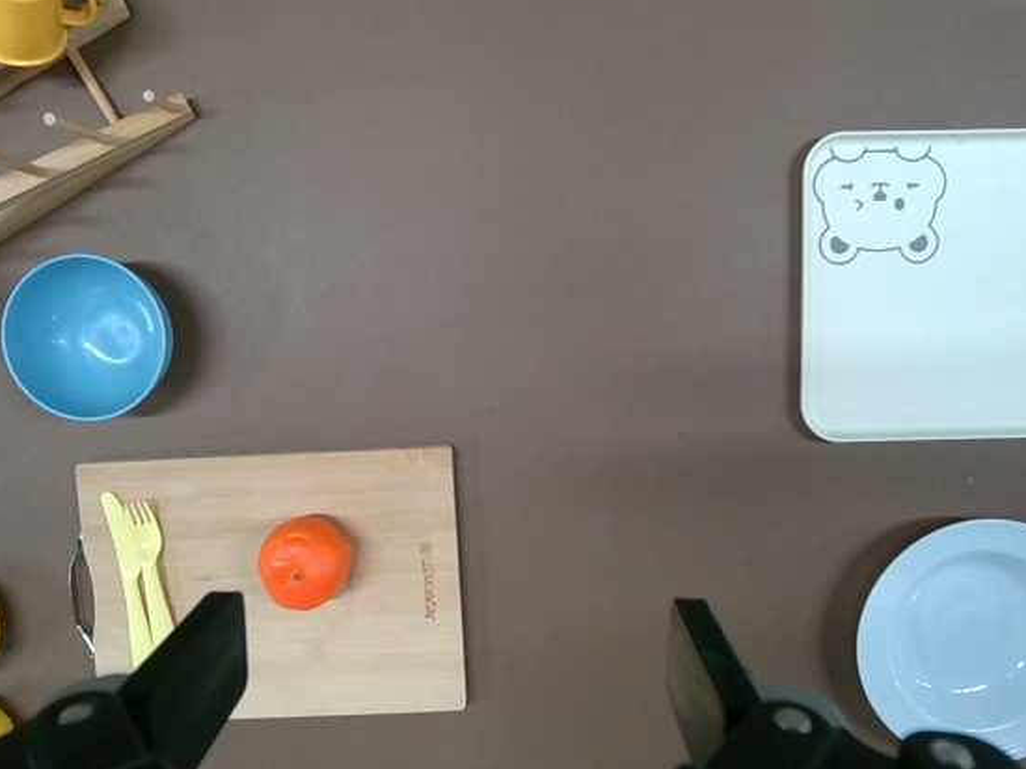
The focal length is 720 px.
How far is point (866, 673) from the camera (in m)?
0.630
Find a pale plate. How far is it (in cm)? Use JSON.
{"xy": [891, 639], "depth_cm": 63.3}
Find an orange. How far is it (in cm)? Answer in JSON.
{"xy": [306, 563], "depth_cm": 57.9}
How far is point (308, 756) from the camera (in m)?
0.658
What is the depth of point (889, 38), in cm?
61.3
